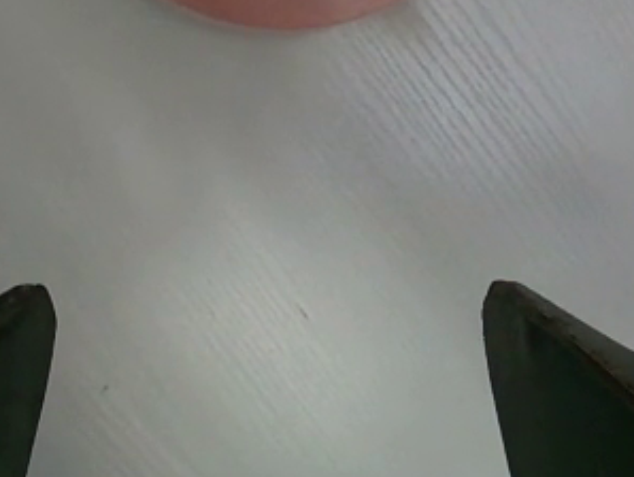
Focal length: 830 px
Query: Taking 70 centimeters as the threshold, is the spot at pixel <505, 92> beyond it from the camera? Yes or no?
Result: No
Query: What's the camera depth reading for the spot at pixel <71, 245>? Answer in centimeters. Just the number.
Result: 32.0
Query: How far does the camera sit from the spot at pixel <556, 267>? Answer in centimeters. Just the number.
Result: 38.0
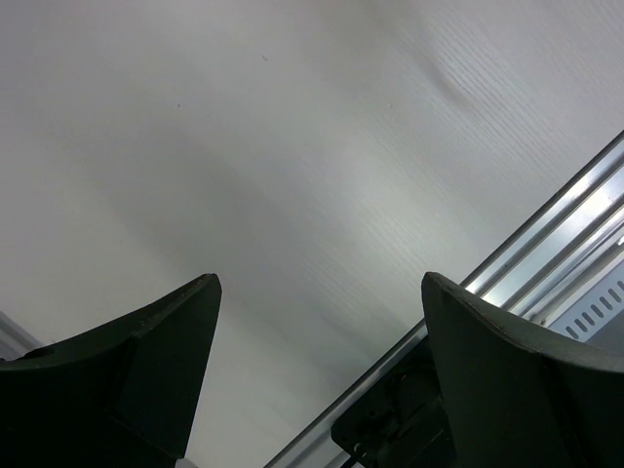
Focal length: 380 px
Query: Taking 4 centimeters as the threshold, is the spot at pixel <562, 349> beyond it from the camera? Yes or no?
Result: Yes
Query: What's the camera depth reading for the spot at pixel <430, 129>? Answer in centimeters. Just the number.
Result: 33.8
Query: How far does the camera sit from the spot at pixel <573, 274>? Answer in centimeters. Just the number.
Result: 36.2
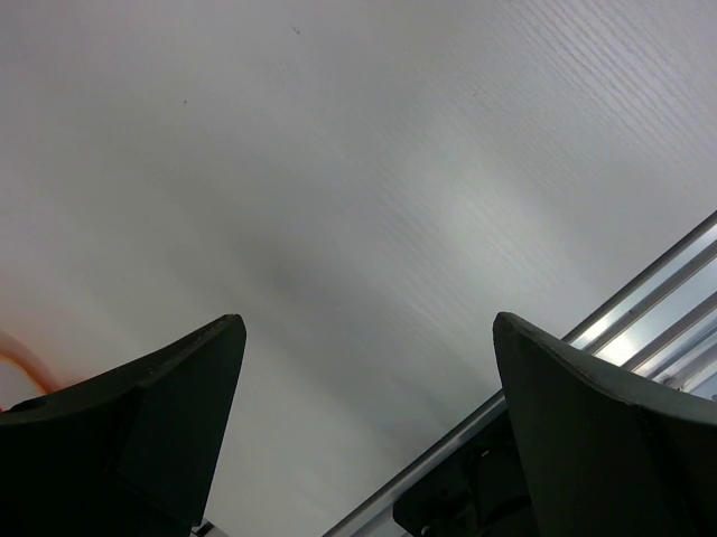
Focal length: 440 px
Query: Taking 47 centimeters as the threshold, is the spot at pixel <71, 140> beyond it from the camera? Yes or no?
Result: No
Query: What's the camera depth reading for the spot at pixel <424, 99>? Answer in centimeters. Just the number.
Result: 27.3
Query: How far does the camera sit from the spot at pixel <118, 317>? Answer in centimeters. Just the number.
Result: 33.1
